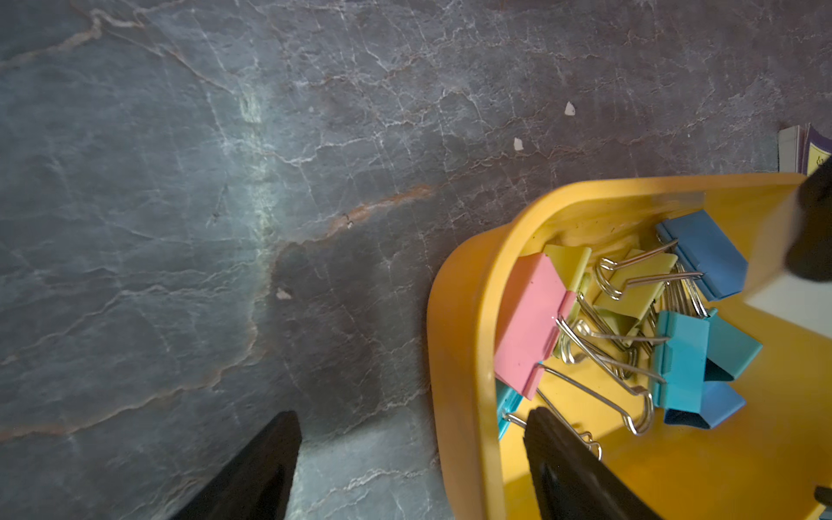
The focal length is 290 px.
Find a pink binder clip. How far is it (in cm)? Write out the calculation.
Pixel: (538, 298)
Endpoints: (502, 380), (552, 265)
Size in pixels = √((552 − 502)² + (380 − 265)²) = 125 px
Actual size ≈ 5.2 cm
Distance = focal length × actual size / size in pixels = 290 × 5.2 / 125 = 12.1 cm
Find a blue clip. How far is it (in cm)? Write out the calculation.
Pixel: (706, 251)
Endpoints: (685, 268), (726, 236)
Size in pixels = √((726 − 685)² + (268 − 236)²) = 52 px
Actual size ≈ 3.3 cm
Distance = focal length × actual size / size in pixels = 290 × 3.3 / 52 = 18.4 cm
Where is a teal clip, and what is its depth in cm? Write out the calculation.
Pixel: (680, 356)
Endpoints: (652, 358), (705, 364)
Size in pixels = √((705 − 652)² + (364 − 358)²) = 53 px
Actual size ≈ 3.1 cm
Distance = focal length × actual size / size in pixels = 290 × 3.1 / 53 = 17.0 cm
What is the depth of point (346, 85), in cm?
13.6
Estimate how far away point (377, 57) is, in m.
0.141
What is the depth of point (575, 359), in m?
0.177
